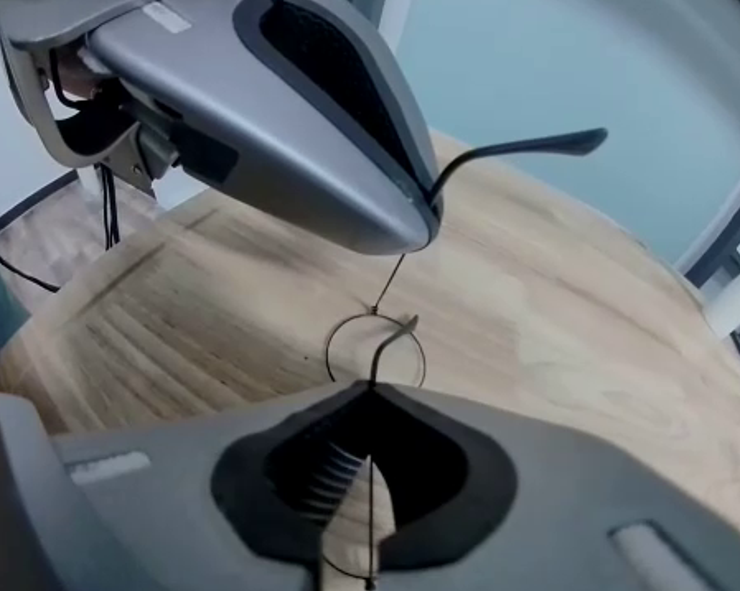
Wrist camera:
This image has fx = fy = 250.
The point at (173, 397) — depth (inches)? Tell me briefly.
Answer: 3.8 inches from the camera.
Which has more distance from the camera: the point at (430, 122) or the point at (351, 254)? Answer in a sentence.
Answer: The point at (430, 122) is more distant.
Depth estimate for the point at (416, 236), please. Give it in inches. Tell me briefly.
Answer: Depth: 3.6 inches.
